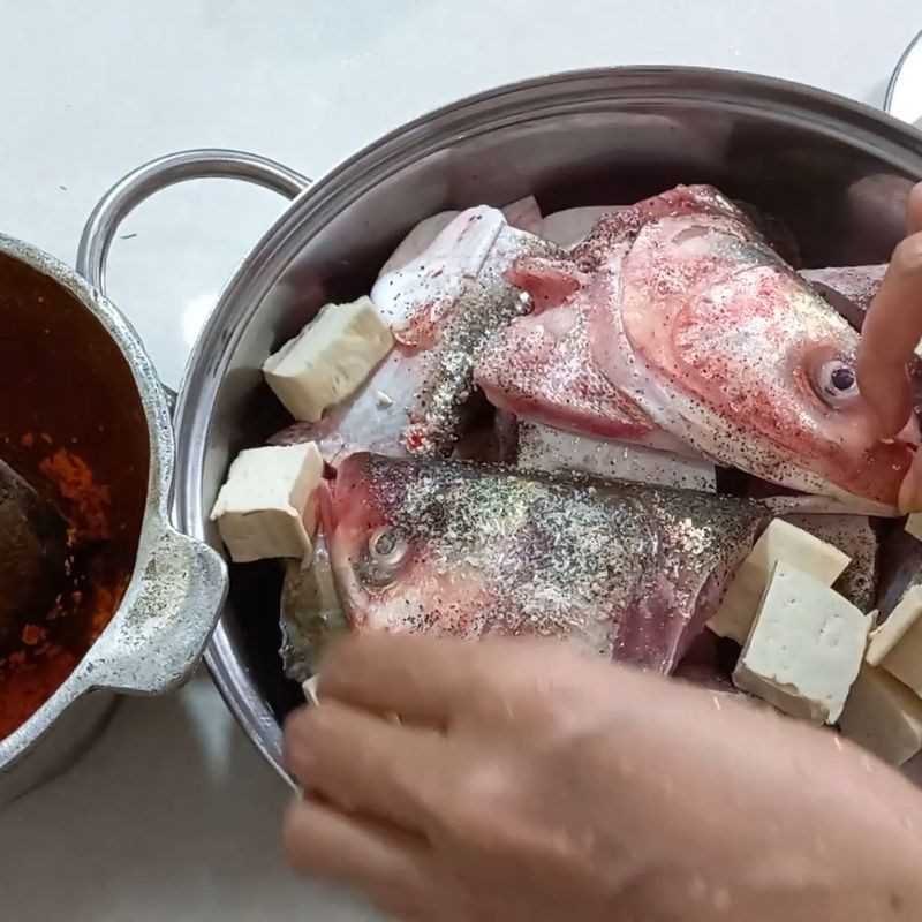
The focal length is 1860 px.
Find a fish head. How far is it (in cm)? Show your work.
Pixel: (756, 360)
Opposite edges: (641, 231), (888, 507)
Apparent size = √((888 − 641)² + (507 − 231)²) = 370 px
Actual size ≈ 12.1 cm
Depth = focal length × actual size ÷ apparent size = 1860 × 12.1 ÷ 370 = 60.8 cm
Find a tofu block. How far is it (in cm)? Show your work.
Pixel: (803, 647)
Opposite edges: (802, 718), (803, 573)
Apparent size = √((803 − 802)² + (718 − 573)²) = 145 px
Actual size ≈ 4.5 cm
Depth = focal length × actual size ÷ apparent size = 1860 × 4.5 ÷ 145 = 57.7 cm
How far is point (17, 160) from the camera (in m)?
0.716
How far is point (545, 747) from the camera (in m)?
0.459
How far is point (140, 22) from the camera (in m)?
0.740
